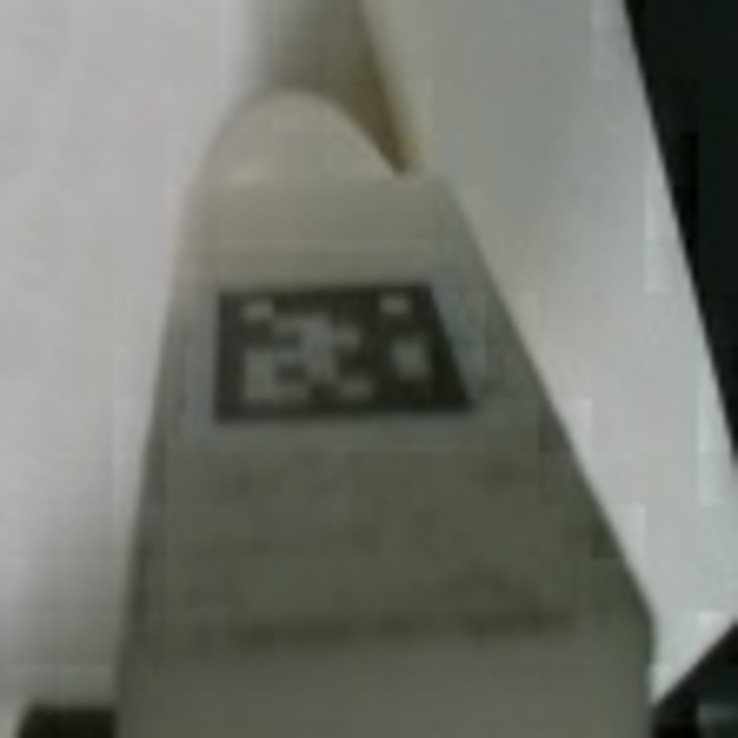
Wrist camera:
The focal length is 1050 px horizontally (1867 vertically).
Relative to the camera, the point at x=116, y=475 sits at a depth of 15.6 cm.
Taking depth into account, the point at x=9, y=156 and the point at x=714, y=83 are 10.5 cm apart.
The distance between the lens and the point at x=29, y=29 is 14.5 cm.
Depth-wise, of the point at x=9, y=156 and the point at x=209, y=688, the nearer is the point at x=209, y=688.
The estimated distance from the point at x=29, y=29 to the point at x=116, y=475 is 3.9 cm.
Comparing the point at x=555, y=728 with the point at x=16, y=462, the nearer to the camera is the point at x=555, y=728.
The point at x=555, y=728 lies at a distance from the point at x=209, y=688 of about 2.1 cm.
